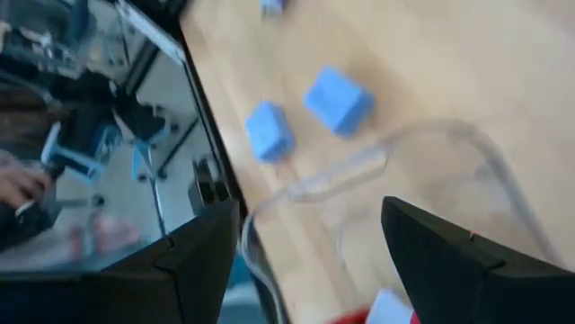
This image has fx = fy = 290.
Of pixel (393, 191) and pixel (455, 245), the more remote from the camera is pixel (393, 191).
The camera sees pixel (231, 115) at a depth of 43.5 centimeters.
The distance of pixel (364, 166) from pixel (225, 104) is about 25.8 centimeters.
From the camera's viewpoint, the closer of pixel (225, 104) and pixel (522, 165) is pixel (522, 165).
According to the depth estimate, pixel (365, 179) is 27.4 centimeters from the camera.
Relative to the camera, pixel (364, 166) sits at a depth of 27.7 centimeters.
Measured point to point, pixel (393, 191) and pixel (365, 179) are 3.0 centimeters apart.
